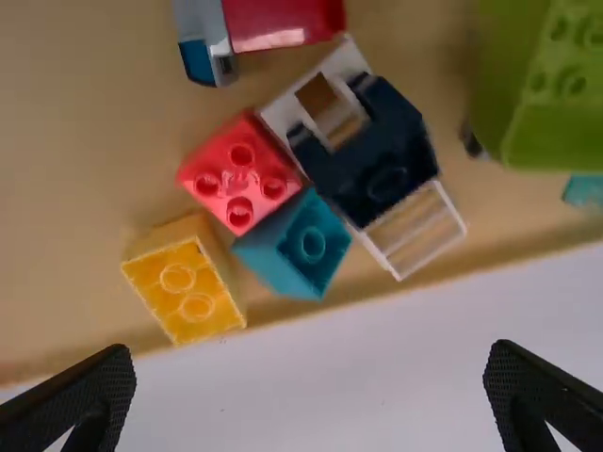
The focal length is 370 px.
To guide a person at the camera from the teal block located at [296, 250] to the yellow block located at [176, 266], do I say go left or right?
left
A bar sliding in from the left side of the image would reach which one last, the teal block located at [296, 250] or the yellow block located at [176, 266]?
the teal block
